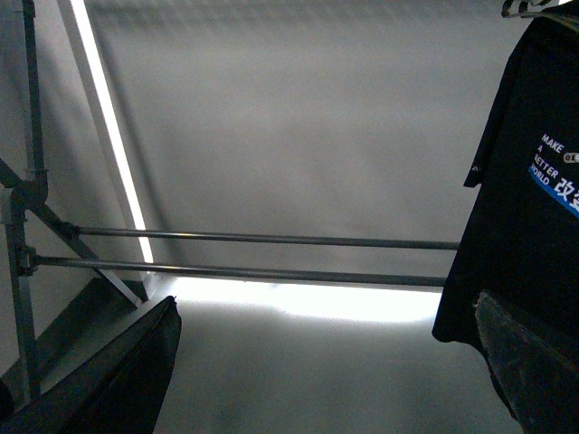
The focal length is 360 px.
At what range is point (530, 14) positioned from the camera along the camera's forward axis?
0.581 meters

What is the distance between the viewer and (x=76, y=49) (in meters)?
1.153

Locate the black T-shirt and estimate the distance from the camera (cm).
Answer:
[520, 181], 69.8 cm

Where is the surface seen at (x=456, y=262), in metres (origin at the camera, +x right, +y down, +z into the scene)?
(0.375, 0.093, 0.809)

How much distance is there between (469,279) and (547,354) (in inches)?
32.64

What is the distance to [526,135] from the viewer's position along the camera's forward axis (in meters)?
0.668

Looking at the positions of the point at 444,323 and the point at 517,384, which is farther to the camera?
the point at 444,323

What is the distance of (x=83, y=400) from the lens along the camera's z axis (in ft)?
0.206

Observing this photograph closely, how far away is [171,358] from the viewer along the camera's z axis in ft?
0.306

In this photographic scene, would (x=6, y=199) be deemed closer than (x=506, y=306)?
No

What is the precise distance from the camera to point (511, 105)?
2.203ft

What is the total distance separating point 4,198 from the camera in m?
0.963

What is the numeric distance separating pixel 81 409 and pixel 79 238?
1.390 metres

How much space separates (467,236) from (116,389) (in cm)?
81.9

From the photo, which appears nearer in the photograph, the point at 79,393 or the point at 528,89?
the point at 79,393

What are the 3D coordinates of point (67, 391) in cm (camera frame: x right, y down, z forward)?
(-4.1, 3.1, 6.5)

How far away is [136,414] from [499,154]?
2.592ft

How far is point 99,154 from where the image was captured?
1.373m
